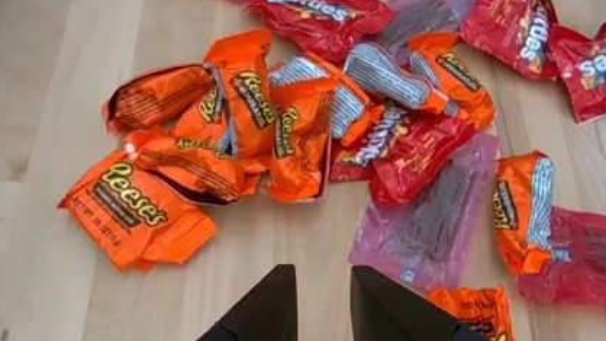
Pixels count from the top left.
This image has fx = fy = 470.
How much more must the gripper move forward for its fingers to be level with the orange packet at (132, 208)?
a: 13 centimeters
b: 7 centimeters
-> a
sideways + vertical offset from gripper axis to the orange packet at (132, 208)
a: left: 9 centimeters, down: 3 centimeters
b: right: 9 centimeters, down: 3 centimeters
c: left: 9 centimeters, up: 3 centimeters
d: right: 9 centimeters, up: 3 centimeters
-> a
